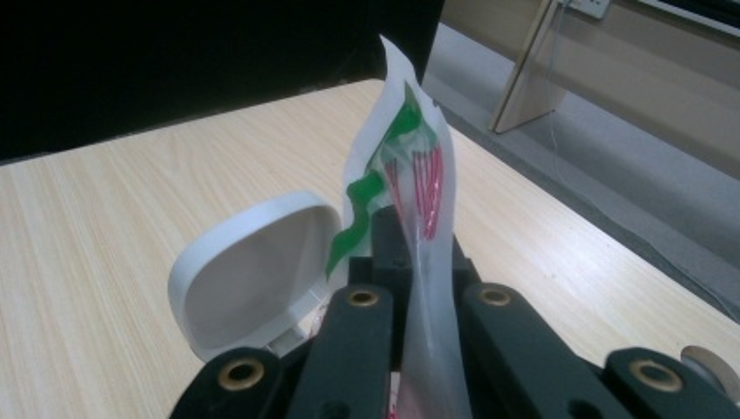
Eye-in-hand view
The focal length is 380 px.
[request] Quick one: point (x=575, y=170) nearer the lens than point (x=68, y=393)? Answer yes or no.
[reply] No.
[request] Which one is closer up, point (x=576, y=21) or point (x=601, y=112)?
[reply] Point (x=576, y=21).
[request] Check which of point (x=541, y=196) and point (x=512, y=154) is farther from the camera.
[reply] Point (x=512, y=154).
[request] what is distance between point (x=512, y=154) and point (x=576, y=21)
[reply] Roughly 0.60 metres.
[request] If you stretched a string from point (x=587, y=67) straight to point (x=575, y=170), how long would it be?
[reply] Roughly 0.50 metres.
